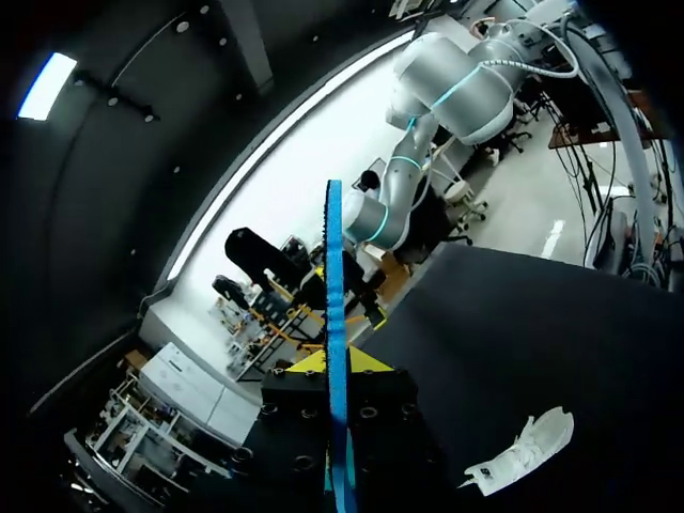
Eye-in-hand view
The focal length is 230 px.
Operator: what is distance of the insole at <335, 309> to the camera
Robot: 0.08 m
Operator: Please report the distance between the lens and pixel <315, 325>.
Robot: 3.39 m
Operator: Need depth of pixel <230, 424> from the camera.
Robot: 2.13 m
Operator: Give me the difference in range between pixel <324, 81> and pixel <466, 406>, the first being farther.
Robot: 2.06 m
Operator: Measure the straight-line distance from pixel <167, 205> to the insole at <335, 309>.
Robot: 3.63 m
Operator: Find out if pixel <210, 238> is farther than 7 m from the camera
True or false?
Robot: false
